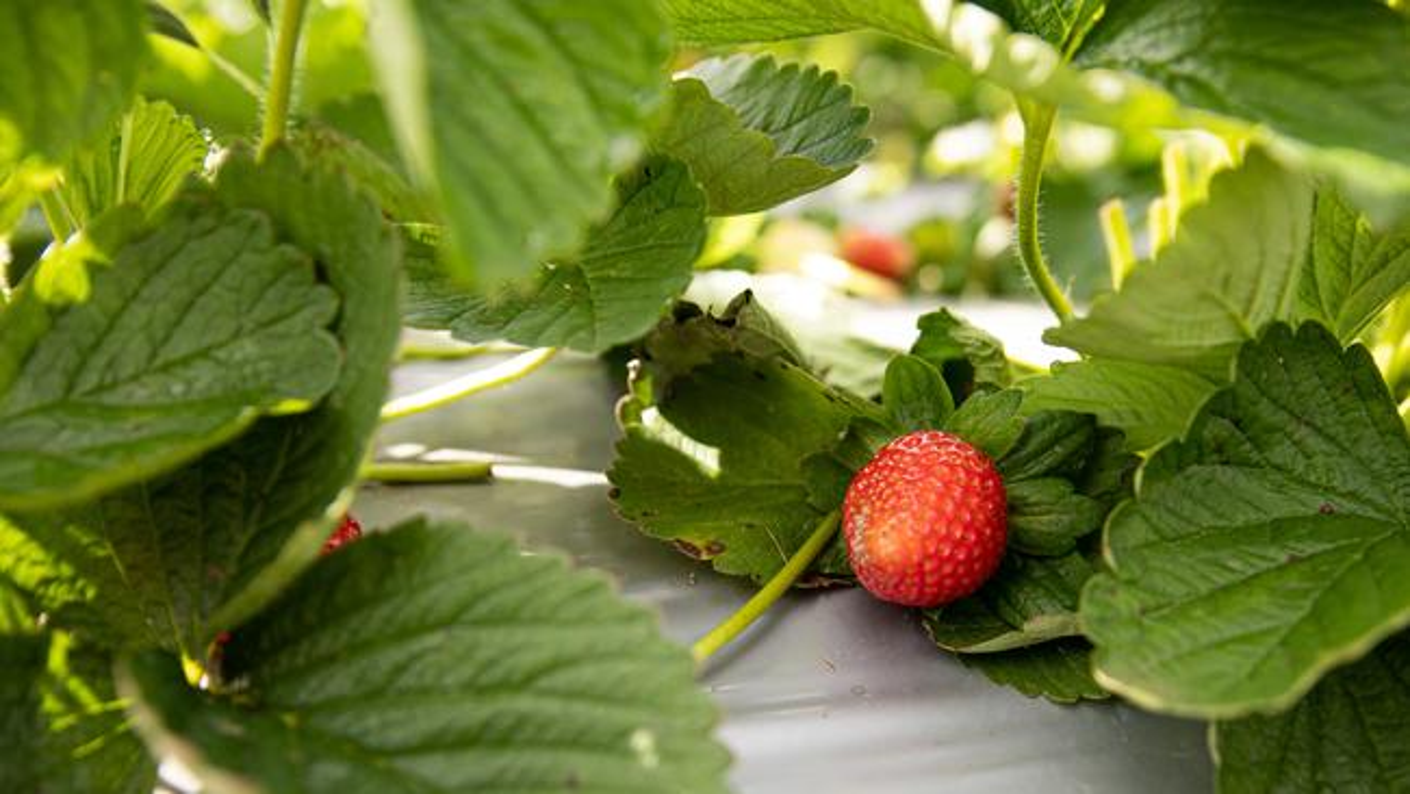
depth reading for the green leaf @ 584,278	15.9 inches
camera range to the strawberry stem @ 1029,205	17.1 inches
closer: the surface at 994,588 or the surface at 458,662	The surface at 458,662
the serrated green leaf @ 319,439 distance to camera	13.8 inches
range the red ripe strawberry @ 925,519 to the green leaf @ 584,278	2.9 inches
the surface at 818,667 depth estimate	16.3 inches
